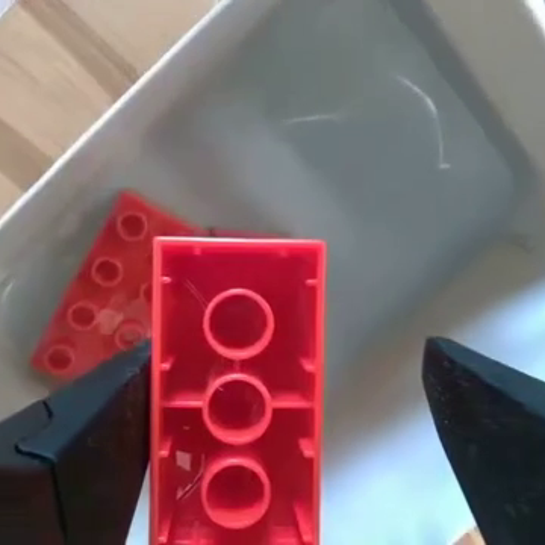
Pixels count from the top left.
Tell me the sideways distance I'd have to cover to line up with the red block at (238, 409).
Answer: left 1.3 cm
